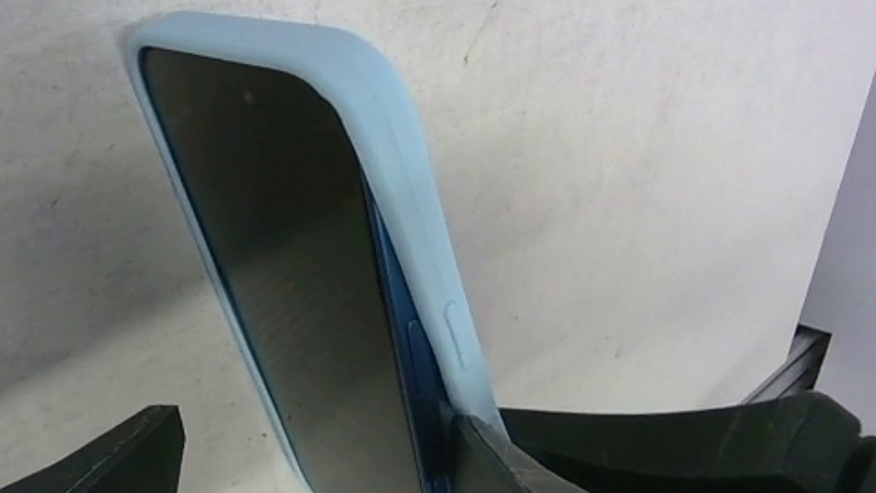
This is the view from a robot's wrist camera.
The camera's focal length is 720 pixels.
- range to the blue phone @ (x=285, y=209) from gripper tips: 0.04 m
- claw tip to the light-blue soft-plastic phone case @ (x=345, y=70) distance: 0.07 m
